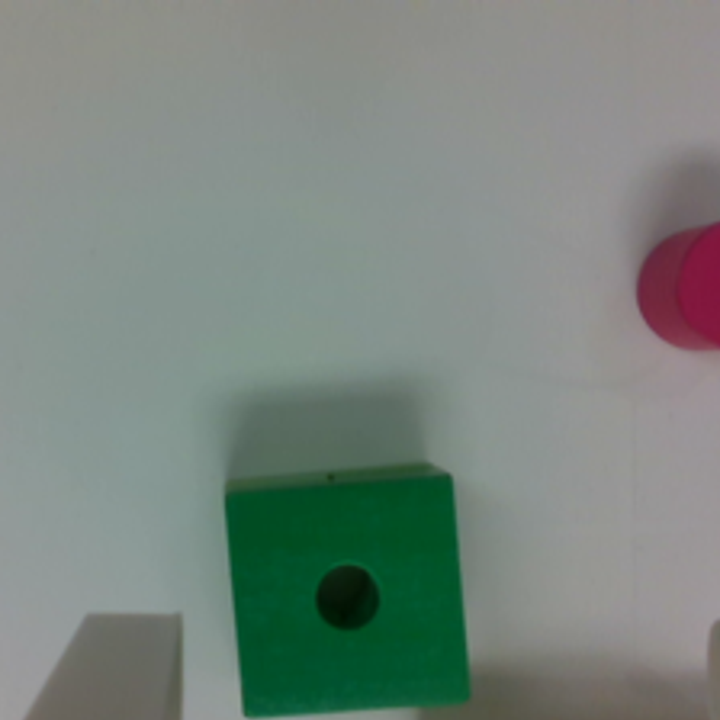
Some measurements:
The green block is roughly 5.8 cm across.
